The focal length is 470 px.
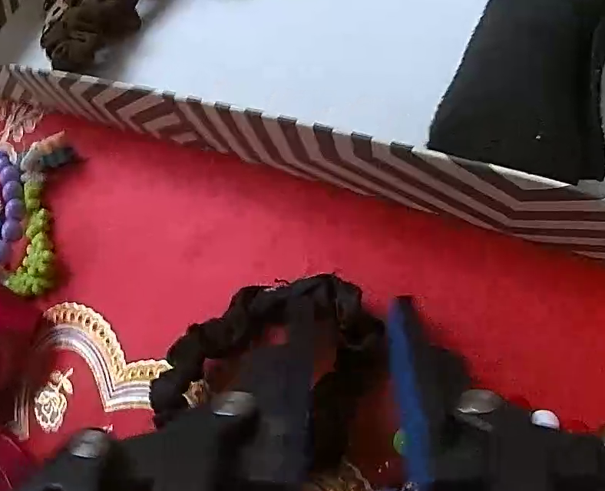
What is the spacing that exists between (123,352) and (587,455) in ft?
0.445

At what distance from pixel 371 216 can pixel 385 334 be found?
0.037m

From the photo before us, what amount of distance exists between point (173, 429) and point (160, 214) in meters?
0.101

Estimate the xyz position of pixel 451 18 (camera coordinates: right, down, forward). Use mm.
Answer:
(58, -88, 164)

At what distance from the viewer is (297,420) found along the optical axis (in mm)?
79

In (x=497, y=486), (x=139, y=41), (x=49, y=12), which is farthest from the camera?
(x=49, y=12)

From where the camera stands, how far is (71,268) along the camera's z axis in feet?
0.541

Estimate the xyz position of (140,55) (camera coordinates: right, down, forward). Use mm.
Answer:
(-77, -86, 198)

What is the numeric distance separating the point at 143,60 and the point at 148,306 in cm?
11.6

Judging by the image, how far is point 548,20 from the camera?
115mm

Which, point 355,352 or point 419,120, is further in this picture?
point 419,120

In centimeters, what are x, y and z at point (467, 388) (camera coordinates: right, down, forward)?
(3.2, 2.9, 8.7)

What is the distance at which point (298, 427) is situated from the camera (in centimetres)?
7.8

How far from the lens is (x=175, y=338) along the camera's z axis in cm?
14.5

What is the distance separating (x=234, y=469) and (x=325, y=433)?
0.170 feet

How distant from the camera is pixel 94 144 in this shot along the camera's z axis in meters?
0.185

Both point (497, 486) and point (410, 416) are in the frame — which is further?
point (410, 416)

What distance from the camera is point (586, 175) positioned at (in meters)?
0.107

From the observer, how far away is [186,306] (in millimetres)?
148

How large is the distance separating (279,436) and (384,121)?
11.2cm

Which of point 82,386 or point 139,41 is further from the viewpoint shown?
point 139,41

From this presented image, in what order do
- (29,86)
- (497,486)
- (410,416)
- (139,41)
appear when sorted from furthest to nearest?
(139,41)
(29,86)
(410,416)
(497,486)

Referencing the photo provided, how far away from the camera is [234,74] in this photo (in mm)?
179
